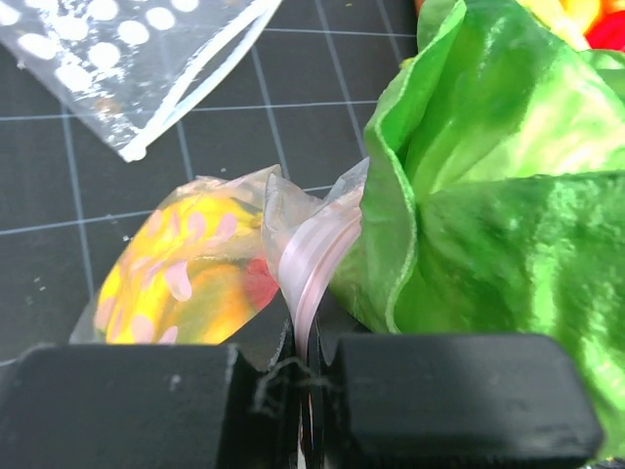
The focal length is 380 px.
Tell me the distance from the camera to the point at (184, 122). -> 0.407 m
Next: the point at (292, 325) or the point at (180, 162), which is closer to the camera? -> the point at (292, 325)
Based on this photo, what's the distance between the point at (459, 426) and the point at (247, 92)? -> 0.460 m
Identify whichever of the point at (25, 248) and the point at (459, 426) lies farther from the camera. -> the point at (25, 248)
please estimate depth for the point at (198, 110) -> 0.416 m
what depth is the point at (247, 92) at -> 0.443 m
How far apart, point to point, are the point at (184, 122) and the point at (180, 162)? -> 0.047 m
The point at (198, 110) is how far from the point at (25, 248)? -> 0.211 m
